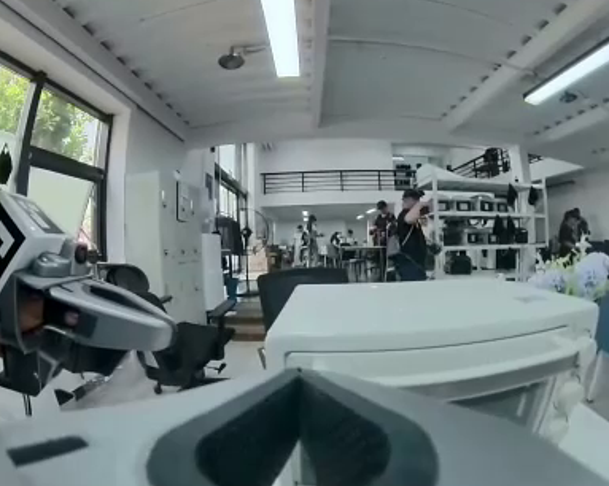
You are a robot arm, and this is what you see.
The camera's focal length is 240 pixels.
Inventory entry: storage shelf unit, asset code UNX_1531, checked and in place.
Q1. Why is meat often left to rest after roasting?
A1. Resting helps the meat hold on to its juices when it is cut.

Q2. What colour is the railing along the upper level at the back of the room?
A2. The railing is black.

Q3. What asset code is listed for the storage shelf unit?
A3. UNX_1531

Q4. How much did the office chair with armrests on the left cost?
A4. Can't tell from the photo.

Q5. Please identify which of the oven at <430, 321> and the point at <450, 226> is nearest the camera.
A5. The nearer one is the oven at <430, 321>.

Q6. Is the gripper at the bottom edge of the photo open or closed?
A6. It looks closed.

